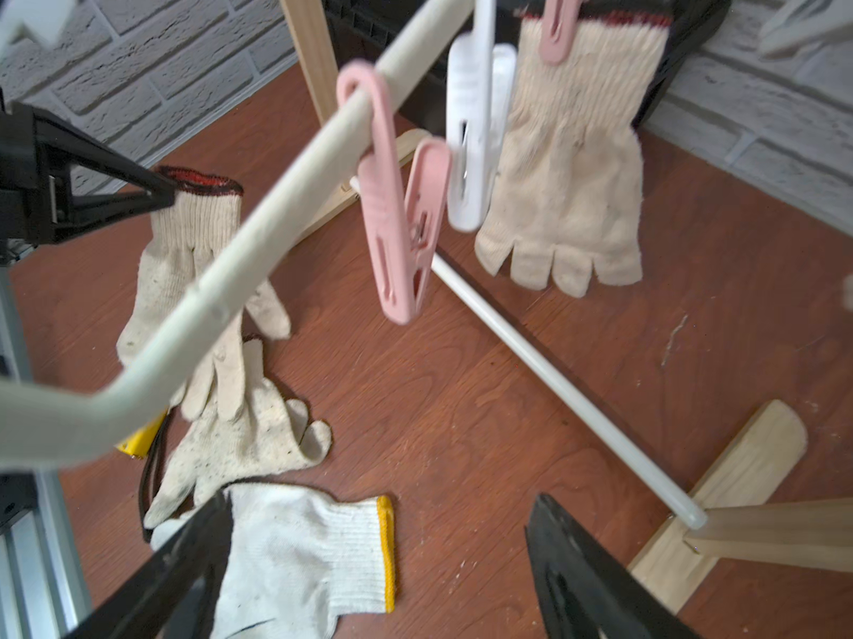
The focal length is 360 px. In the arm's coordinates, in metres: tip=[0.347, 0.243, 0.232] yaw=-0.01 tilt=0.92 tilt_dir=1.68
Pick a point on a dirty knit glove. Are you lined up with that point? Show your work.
Dirty knit glove: at (311, 557)
Spot straight below the gripper: (421, 506)
Gap right in the picture ~ -0.087 m
Gap up in the picture ~ -0.035 m
Picture right, in the arm's axes = (cos(yaw), sin(yaw)) = (cos(-0.01), sin(-0.01)) = (1.000, -0.010)
Picture up, in the arm's axes = (-sin(yaw), cos(yaw)) = (0.010, 1.000)
Move = gap right * picture right + gap up * picture up = -0.087 * (1.000, -0.010) + (-0.035) * (0.010, 1.000) = (-0.087, -0.034) m
New position = tip + move = (0.347, 0.243) + (-0.087, -0.034) = (0.260, 0.209) m
Length of the move = sqrt((-0.087)**2 + (-0.034)**2) = 0.093 m
Lined up (within 0.02 m)? 0.093 >= 0.02, so no
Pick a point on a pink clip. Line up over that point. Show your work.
Pink clip: at (556, 34)
Spot straight below the gripper: (421, 506)
Gap right in the picture ~ 0.098 m
Gap up in the picture ~ 0.239 m
Picture right, in the arm's axes = (cos(yaw), sin(yaw)) = (cos(-0.01), sin(-0.01)) = (1.000, -0.010)
Picture up, in the arm's axes = (-sin(yaw), cos(yaw)) = (0.010, 1.000)
Move = gap right * picture right + gap up * picture up = 0.098 * (1.000, -0.010) + 0.239 * (0.010, 1.000) = (0.100, 0.238) m
New position = tip + move = (0.347, 0.243) + (0.100, 0.238) = (0.447, 0.481) m
Length of the move = sqrt(0.100**2 + 0.238**2) = 0.258 m
Lined up before moving (within 0.02 m)? 0.258 >= 0.02, so no
